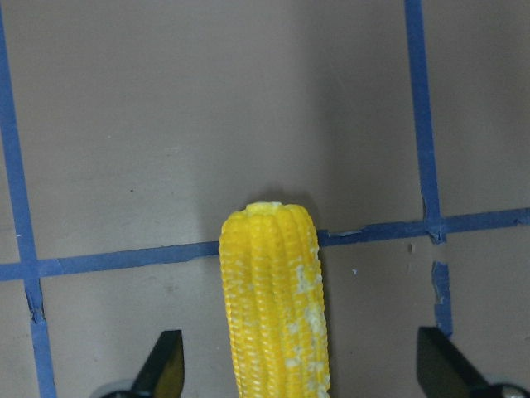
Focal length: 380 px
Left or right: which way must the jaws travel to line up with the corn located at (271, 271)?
Left
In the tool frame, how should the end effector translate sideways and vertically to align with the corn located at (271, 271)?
Left: 11 millimeters; up: 22 millimeters
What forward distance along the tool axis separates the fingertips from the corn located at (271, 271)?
21 millimeters
